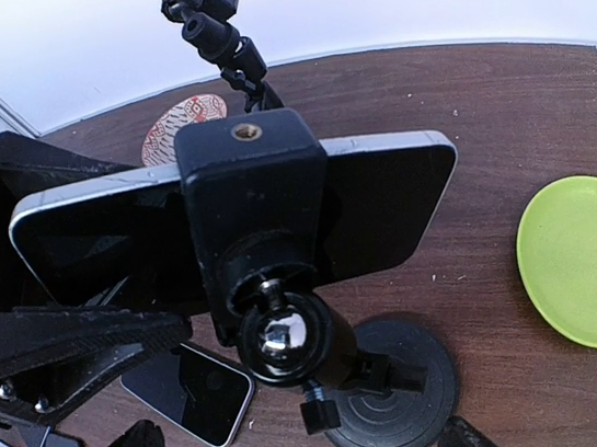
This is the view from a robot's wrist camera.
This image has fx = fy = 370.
Which way should the wrist camera pan, left or right, to push the phone at <192, 388> out of the image soonest?
Answer:
right
Were the photo reflected across its horizontal midline, where would the phone at <192, 388> end up, right or left?
Answer:
left
